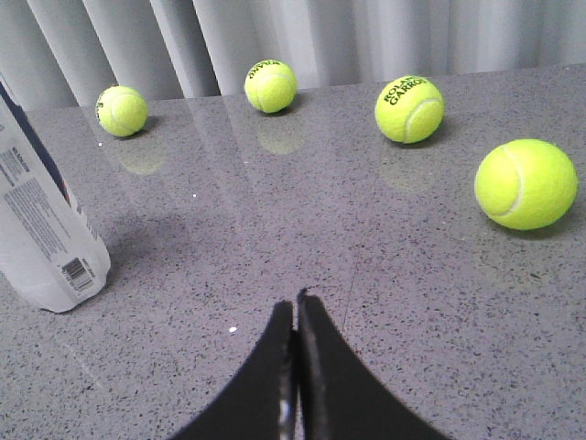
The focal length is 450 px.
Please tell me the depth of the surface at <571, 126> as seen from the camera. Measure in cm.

I'd say 44.2 centimeters.

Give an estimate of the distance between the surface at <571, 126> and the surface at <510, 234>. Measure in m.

approx 0.177 meters

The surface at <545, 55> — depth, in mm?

That's 578 millimeters.

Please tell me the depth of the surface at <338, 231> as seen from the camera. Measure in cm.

38.5 centimeters, roughly.

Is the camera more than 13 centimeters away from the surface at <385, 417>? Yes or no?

No.

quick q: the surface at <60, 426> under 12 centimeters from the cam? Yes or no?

No.

